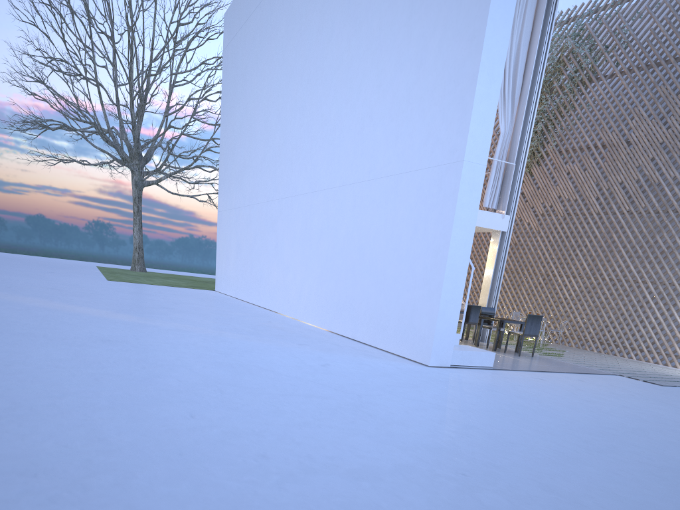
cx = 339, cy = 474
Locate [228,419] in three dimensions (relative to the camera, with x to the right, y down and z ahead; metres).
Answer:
(-0.44, -0.22, 2.16)

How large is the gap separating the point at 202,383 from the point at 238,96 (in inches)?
314

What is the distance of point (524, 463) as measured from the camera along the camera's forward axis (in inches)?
80.6

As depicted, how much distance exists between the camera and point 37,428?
1.80 meters

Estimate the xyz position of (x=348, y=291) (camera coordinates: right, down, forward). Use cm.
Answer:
(8, -179, 533)

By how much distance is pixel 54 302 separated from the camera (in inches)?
214

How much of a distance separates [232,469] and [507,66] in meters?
6.04

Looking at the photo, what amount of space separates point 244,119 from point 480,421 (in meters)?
7.91

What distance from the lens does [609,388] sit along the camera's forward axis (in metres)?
4.15

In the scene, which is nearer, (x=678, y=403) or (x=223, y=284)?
(x=678, y=403)

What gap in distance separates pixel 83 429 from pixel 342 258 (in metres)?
4.18

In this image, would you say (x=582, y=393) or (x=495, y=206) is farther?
(x=495, y=206)

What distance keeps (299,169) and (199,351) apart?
3882mm

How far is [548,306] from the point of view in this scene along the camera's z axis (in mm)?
7743

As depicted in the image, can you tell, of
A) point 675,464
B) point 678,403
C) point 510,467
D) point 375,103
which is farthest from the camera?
point 375,103

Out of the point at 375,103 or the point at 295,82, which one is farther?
the point at 295,82

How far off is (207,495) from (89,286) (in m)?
7.82

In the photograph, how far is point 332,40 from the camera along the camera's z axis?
5.40 meters

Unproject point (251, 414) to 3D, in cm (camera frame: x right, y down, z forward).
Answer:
(-37, -25, 228)

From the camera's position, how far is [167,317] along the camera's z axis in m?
5.34

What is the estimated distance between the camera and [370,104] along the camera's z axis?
4.77 meters

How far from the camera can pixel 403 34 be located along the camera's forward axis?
4.26 m

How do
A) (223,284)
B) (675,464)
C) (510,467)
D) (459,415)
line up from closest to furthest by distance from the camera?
(510,467)
(675,464)
(459,415)
(223,284)
